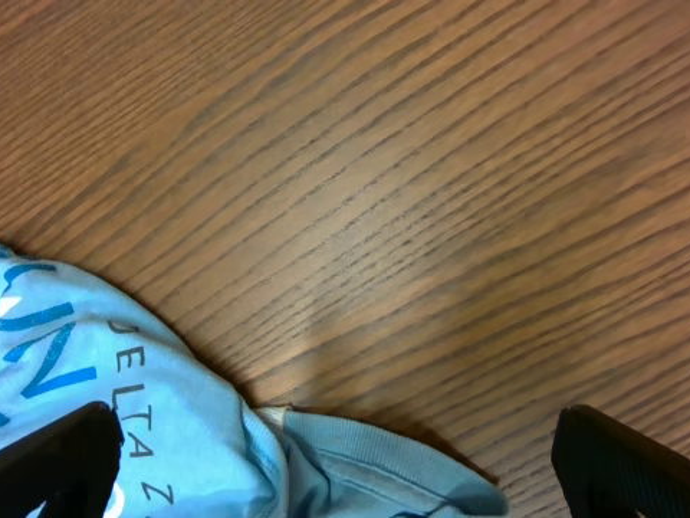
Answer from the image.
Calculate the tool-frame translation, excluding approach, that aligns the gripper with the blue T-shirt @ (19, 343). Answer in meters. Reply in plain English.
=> To center the blue T-shirt @ (19, 343) on the tool axis, the gripper moves 0.133 m left and 0.042 m down.
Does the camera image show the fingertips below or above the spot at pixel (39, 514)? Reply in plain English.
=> The fingertips appear above the spot at pixel (39, 514) in the camera image.
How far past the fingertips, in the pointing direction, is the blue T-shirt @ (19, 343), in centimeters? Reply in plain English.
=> Along the gripper's pointing direction, the blue T-shirt @ (19, 343) lies ahead of the fingertips by 8.8 cm.
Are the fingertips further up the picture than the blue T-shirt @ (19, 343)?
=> No.
